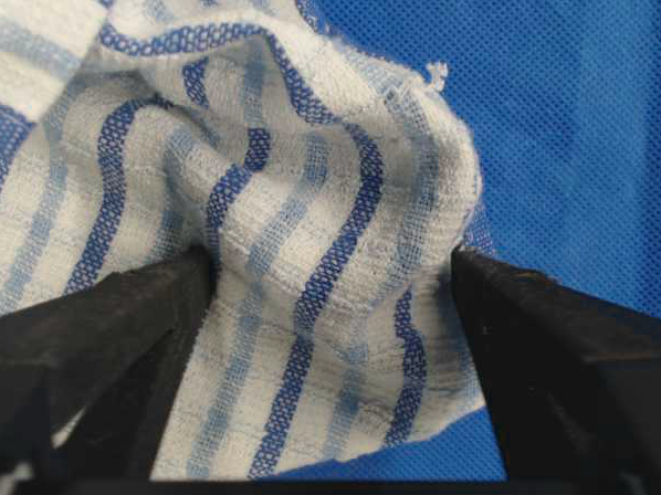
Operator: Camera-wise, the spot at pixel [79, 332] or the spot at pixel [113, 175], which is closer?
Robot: the spot at pixel [79, 332]
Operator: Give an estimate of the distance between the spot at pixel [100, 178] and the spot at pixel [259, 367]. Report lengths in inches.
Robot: 2.2 in
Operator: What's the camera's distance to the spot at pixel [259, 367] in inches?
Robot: 6.4 in
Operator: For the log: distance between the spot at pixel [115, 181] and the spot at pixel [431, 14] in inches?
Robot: 3.3 in
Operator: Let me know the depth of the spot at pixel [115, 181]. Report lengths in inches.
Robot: 6.0 in
